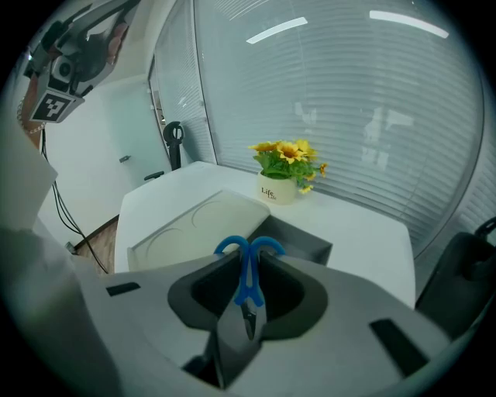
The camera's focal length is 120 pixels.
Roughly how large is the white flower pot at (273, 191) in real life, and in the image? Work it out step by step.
Physical size ≈ 10.8 cm
Opposite edges: (258, 186), (295, 194)
Apparent size = √((295 - 258)² + (194 - 186)²) = 38 px
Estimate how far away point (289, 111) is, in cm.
30.9
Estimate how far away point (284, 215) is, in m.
0.29
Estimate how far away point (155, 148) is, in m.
1.69
